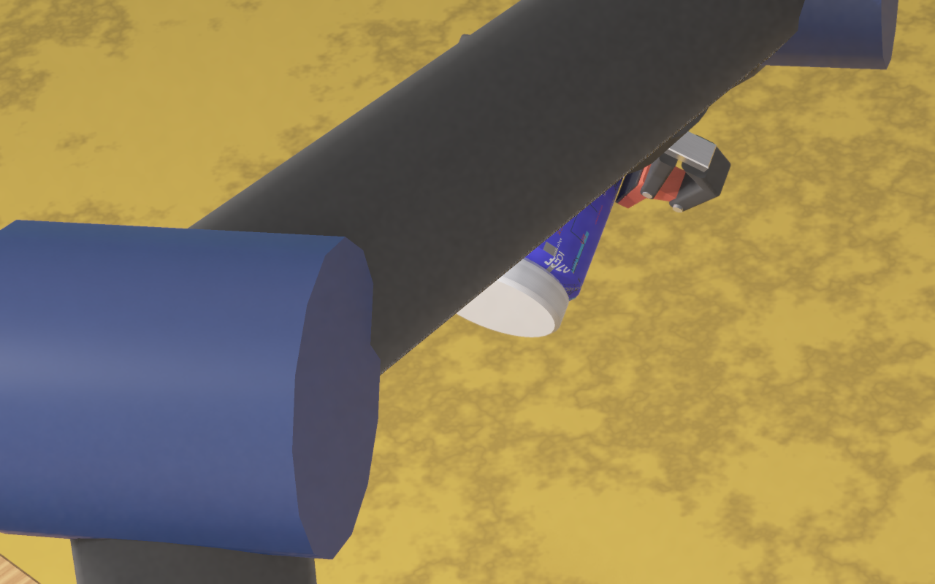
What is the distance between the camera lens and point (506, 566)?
7.618ft

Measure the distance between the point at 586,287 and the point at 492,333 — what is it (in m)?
0.103

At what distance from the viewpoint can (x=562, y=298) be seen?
3.977ft

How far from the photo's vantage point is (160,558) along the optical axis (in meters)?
0.742

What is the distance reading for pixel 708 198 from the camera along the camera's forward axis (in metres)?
1.204

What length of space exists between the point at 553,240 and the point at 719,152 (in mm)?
81

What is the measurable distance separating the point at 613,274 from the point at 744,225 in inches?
5.44

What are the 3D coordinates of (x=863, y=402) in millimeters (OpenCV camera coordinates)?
(345, 96, 2426)

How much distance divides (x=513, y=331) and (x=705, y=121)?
5.039ft

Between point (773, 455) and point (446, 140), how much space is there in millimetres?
1603

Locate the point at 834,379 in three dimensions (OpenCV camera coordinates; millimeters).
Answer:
(323, 77, 2452)

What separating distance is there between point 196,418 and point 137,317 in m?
0.031

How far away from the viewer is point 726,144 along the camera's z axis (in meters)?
2.723

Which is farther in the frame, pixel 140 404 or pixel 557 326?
pixel 557 326

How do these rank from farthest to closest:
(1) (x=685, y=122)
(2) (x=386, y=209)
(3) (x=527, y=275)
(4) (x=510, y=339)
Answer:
(4) (x=510, y=339), (3) (x=527, y=275), (1) (x=685, y=122), (2) (x=386, y=209)

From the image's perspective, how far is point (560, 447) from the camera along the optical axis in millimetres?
2423

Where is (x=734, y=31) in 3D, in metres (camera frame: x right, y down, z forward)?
(0.090, -0.088, 0.934)

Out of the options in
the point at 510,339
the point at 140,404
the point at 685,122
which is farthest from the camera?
the point at 510,339

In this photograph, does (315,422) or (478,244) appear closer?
(315,422)

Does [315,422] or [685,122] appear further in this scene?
[685,122]

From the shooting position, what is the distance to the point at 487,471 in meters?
2.411

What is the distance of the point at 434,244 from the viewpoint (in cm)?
79.6

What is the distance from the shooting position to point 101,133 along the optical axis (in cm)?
284.5
